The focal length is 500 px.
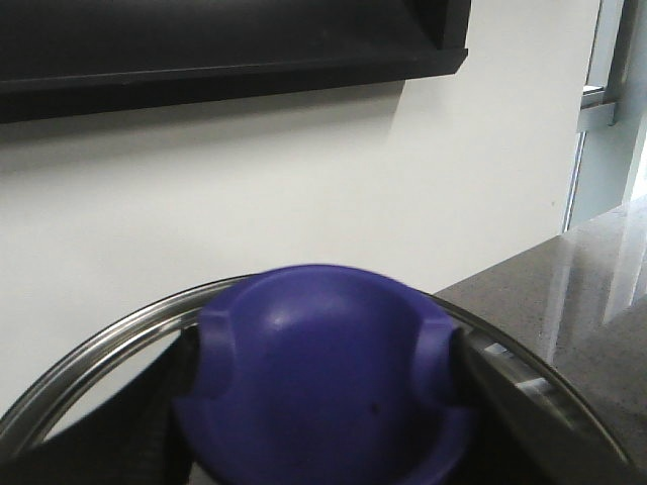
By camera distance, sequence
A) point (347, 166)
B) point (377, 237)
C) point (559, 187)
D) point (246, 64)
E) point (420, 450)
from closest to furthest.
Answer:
1. point (420, 450)
2. point (246, 64)
3. point (347, 166)
4. point (377, 237)
5. point (559, 187)

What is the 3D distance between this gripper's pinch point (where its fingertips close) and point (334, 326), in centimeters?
1.1

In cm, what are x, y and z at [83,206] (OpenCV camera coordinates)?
(-17.6, -1.1, 36.8)

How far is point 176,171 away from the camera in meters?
0.399

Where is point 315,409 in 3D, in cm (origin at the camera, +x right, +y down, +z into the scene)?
(-0.2, 4.2, 11.1)

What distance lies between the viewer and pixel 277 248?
48.5cm

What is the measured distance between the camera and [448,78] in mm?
542

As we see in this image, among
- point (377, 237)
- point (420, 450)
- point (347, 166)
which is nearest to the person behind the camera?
point (420, 450)

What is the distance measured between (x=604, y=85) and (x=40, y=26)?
5.077ft

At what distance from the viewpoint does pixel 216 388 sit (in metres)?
0.106

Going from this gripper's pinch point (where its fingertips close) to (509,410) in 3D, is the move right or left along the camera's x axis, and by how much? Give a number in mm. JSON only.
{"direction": "right", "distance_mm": 33}

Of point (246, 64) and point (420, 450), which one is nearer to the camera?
point (420, 450)

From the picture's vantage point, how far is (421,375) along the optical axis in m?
0.112

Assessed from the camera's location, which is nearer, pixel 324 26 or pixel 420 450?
pixel 420 450

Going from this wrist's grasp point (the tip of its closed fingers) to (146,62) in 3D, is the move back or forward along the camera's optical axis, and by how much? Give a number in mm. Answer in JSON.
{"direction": "forward", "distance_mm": 186}

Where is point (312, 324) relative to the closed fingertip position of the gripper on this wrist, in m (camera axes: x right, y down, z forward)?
(-0.002, -0.007, 0.008)

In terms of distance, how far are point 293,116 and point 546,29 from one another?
0.382m

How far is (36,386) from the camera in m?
0.174

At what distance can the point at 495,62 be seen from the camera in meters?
0.586

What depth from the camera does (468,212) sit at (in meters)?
0.656

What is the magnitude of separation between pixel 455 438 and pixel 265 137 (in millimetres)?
370

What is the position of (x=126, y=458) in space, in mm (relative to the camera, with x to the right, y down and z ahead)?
(-31, 37, 79)

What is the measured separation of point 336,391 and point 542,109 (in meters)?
0.666

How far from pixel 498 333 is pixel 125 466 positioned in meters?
0.181

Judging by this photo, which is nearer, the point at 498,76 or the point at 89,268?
the point at 89,268

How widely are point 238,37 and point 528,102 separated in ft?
1.484

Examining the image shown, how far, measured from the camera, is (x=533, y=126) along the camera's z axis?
2.234 feet
